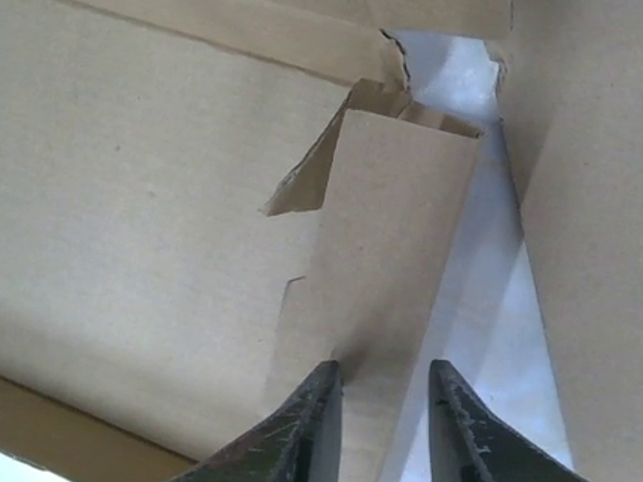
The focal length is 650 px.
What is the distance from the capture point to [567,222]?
0.502 feet

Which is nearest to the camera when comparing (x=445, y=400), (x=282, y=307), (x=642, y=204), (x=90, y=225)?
(x=445, y=400)

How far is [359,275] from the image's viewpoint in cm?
16.1

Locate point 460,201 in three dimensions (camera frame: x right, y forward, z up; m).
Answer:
(0.032, 0.146, 0.009)

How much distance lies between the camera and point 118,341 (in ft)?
0.705

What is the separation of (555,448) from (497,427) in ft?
0.271

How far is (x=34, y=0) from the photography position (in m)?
0.199

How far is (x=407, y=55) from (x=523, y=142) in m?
0.036

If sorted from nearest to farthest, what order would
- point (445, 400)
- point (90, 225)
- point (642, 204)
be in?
1. point (445, 400)
2. point (642, 204)
3. point (90, 225)

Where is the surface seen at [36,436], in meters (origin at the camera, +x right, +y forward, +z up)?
(-0.092, 0.218, -0.064)

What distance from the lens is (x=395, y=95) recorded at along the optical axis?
159 mm

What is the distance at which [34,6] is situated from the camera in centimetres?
19.9

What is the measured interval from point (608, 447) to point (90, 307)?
16.3 cm

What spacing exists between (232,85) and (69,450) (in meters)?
0.128

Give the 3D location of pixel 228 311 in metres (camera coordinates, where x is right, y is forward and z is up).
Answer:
(-0.027, 0.197, -0.021)

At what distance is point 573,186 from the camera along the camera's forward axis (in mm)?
151

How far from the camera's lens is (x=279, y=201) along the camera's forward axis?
0.178 metres

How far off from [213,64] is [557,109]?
9.2cm

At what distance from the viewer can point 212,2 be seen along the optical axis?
0.168m

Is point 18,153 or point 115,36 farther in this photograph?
point 18,153

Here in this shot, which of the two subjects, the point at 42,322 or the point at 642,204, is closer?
the point at 642,204

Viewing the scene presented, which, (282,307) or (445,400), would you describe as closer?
(445,400)
